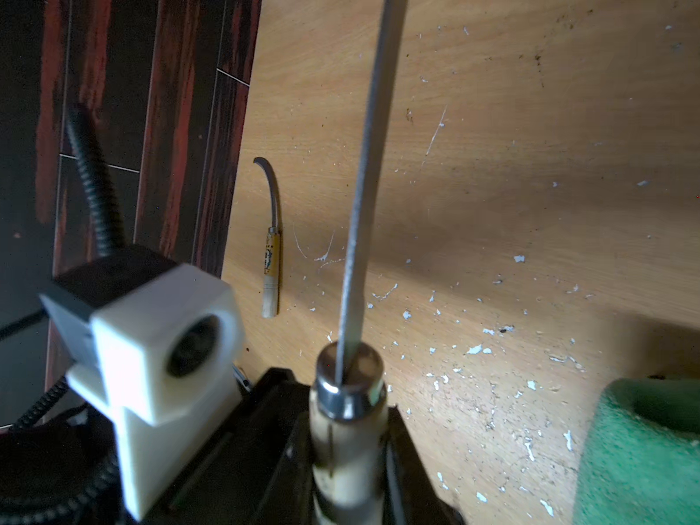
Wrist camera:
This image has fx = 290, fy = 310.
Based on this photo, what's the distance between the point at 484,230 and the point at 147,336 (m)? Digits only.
0.257

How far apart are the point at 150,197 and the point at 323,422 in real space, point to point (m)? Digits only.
0.665

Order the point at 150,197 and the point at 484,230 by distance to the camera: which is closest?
point at 484,230

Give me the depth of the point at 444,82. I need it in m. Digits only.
0.294

